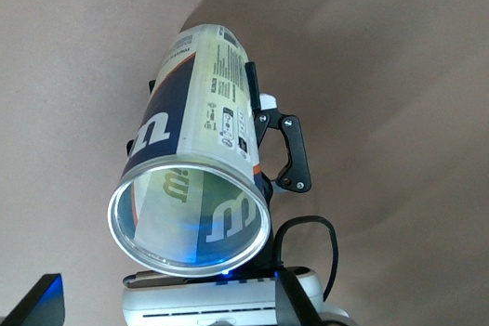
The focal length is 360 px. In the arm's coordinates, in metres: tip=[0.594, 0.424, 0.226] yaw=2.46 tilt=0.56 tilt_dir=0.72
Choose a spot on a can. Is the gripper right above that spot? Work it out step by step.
Can: pixel (190, 215)
Going straight down, the gripper lands at: (186, 176)
Gap right in the image ~ 0.005 m
Gap up in the image ~ -0.010 m
Image right, in the arm's axes = (cos(yaw), sin(yaw)) = (cos(2.46), sin(2.46)) = (-0.777, 0.630)
Image up, in the arm's axes = (-sin(yaw), cos(yaw)) = (-0.630, -0.777)
Move = gap right * image right + gap up * image up = 0.005 * (-0.777, 0.630) + (-0.010) * (-0.630, -0.777) = (0.002, 0.011) m
Target = tip + move = (0.594, 0.424) + (0.002, 0.011) = (0.596, 0.435) m
Distance to move = sqrt(0.002**2 + 0.011**2) = 0.011 m
Lined up (within 0.02 m)? 0.011 < 0.02, so yes
